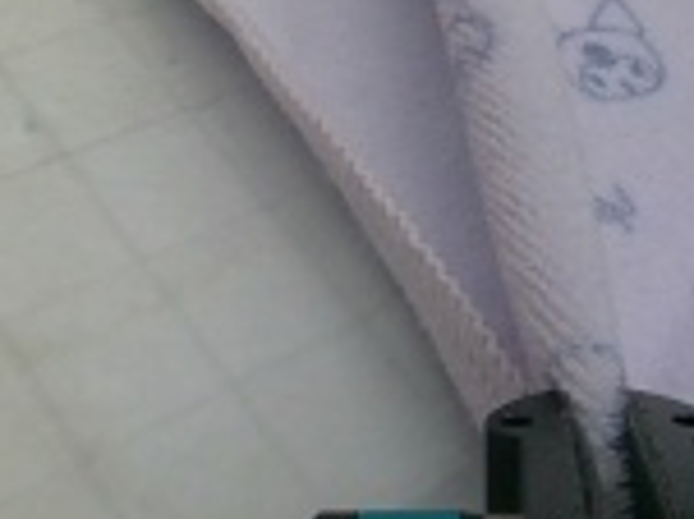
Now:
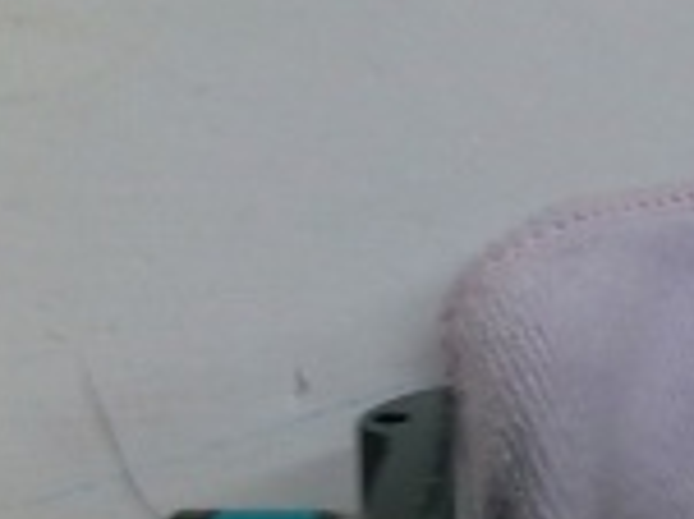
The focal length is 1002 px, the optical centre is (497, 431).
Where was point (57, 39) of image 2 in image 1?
out of view
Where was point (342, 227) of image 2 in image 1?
out of view
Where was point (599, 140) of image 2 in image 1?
out of view
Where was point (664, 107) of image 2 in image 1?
out of view
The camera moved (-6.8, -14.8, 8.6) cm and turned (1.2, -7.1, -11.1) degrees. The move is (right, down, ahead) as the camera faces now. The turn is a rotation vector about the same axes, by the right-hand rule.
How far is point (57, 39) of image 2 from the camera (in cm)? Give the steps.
Same point in image 1: out of view, so can't triangulate
Depth by eye ≈ 14.4 cm
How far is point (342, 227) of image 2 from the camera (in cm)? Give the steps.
Same point in image 1: out of view, so can't triangulate
Depth by eye ≈ 13.4 cm
